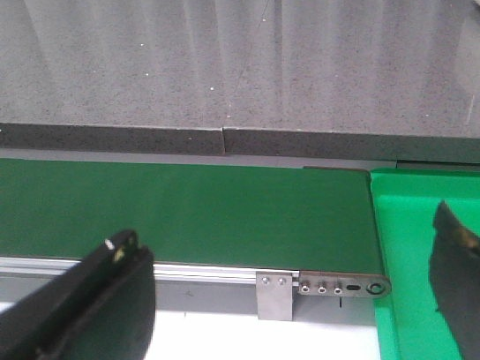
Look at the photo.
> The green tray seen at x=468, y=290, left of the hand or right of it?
right
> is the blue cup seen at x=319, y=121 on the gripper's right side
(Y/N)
can't see any blue cup
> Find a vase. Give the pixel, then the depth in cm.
can't see any vase
